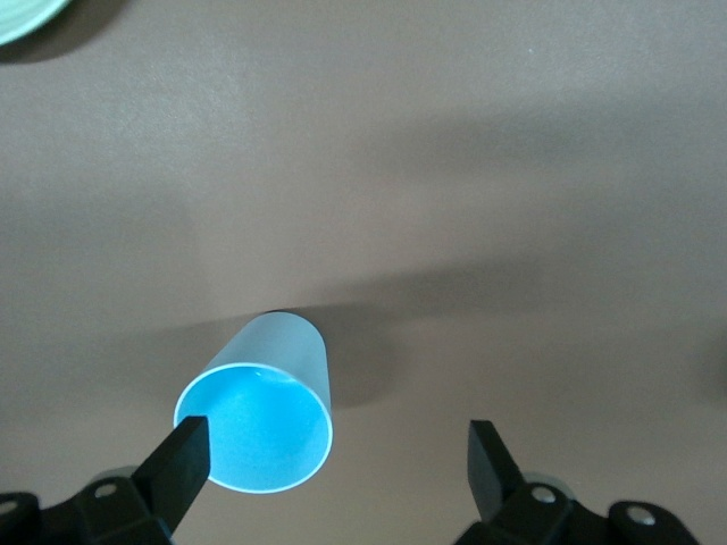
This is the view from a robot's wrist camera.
1. Depth comparison between the spot at pixel x=397, y=127 and the spot at pixel x=624, y=282: which is farther?
the spot at pixel x=624, y=282
2. Of the blue cup near x=255, y=426 and the spot at pixel x=228, y=484, which one is farther from the camera?
the blue cup near x=255, y=426
3. The spot at pixel x=74, y=195 — depth, in m? Round it.
approximately 0.25 m
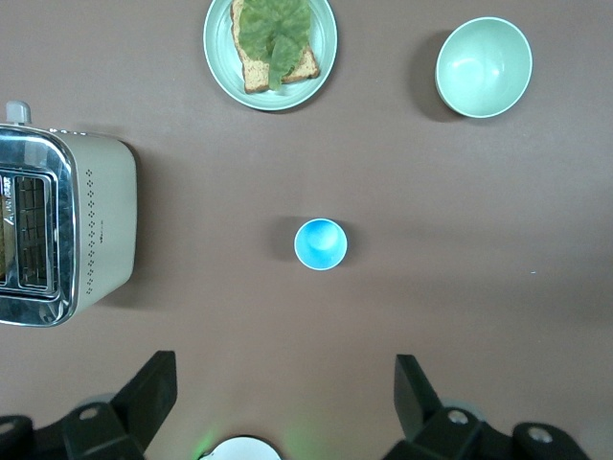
4. Depth comparison between the toaster near x=103, y=220 and the spot at pixel x=554, y=154: which is farther?
the spot at pixel x=554, y=154
5. The spot at pixel x=85, y=48 — depth, in m? Round it.
approximately 0.58 m
